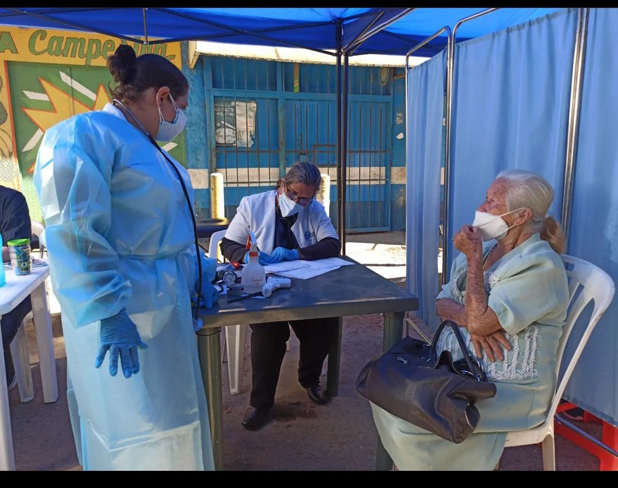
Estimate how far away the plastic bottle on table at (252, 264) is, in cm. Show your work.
Opposite edges: (250, 236), (250, 294)
Physical size ~ 25.4 cm
Size in the image = 294 - 236 = 58 px
Focal length ~ 460 px
Depth = focal length * physical size / size in the image = 460 * 25.4 / 58 = 201.4 cm
